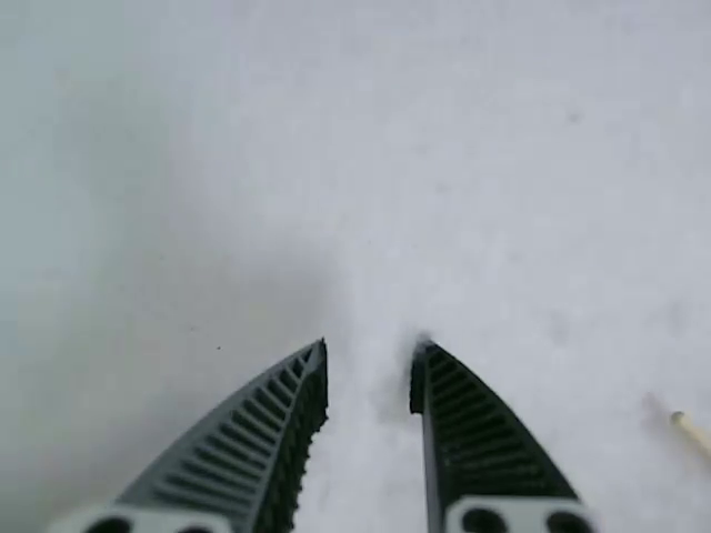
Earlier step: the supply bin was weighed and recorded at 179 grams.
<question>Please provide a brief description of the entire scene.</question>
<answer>Two dark, ridged gripper fingers extend from the bottom of the view above a pale, mostly bare surface with a few faint marks. The end of a thin, light tan stick-like object is visible at the lower right edge. A soft shadow and a faint greenish tint appear on the left side.</answer>
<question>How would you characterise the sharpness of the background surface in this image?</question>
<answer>Soft and slightly blurred</answer>
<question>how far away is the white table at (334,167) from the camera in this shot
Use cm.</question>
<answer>20.0 centimetres</answer>
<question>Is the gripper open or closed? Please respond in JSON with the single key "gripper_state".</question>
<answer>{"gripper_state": "open"}</answer>
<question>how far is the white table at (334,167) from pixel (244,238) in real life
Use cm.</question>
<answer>4.5 centimetres</answer>
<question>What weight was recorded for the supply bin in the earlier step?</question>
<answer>179 grams</answer>
